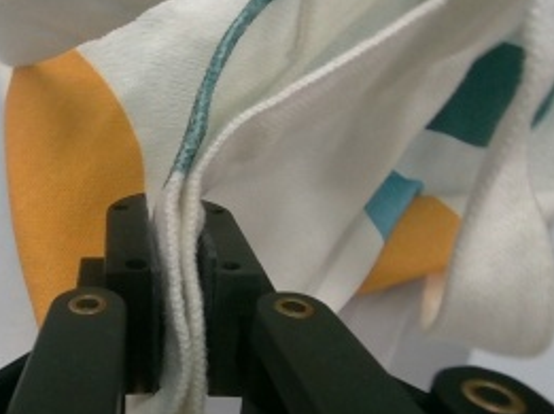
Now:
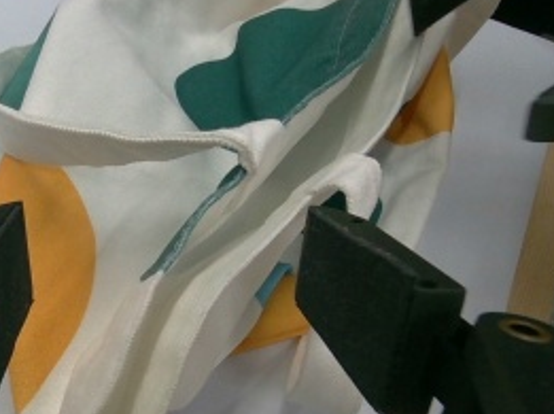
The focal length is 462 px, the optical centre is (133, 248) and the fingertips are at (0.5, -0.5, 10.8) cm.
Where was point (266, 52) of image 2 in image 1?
out of view
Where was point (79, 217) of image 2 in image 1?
[116, 125]
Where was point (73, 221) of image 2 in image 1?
[107, 132]
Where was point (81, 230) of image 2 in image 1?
[120, 143]
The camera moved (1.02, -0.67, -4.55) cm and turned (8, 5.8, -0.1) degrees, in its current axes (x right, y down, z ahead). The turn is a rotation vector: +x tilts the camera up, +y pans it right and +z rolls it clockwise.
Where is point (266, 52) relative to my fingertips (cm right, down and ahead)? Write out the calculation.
Match in image 1: out of view, so can't triangulate
Depth ≈ 24.5 cm
Right of the camera = (x − centre x) × depth / focal length = (266 − 133) × 24.5 / 462 = 7.1 cm
Down from the camera = (y − centre y) × depth / focal length = (52 − 248) × 24.5 / 462 = -10.4 cm
Offset = (right, down, depth) − fingertips = (7.1, -10.4, 24.5) − (0.5, -0.5, 10.8) = (6.6, -9.9, 13.7) cm
Would the fingertips close on that exact spot? no
